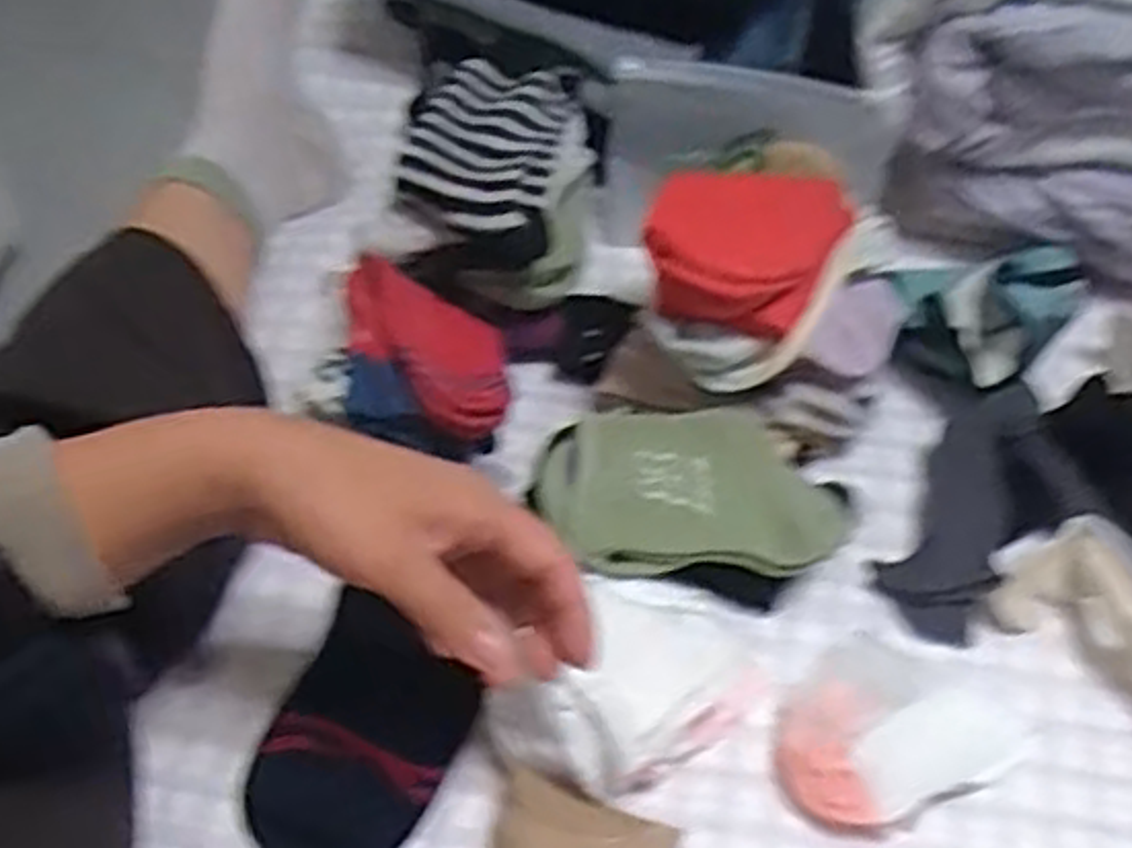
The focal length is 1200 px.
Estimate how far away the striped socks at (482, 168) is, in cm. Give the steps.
Endpoints: (485, 58), (485, 301)
True size ~ 13.5 cm
Apparent size = 301 - 58 = 243 px
Depth = focal length * true size / apparent size = 1200 * 13.5 / 243 = 66.7 cm
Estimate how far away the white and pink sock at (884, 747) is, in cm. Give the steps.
Endpoints: (772, 741), (1026, 741)
True size ~ 11.6 cm
Apparent size = 1026 - 772 = 254 px
Depth = focal length * true size / apparent size = 1200 * 11.6 / 254 = 54.8 cm
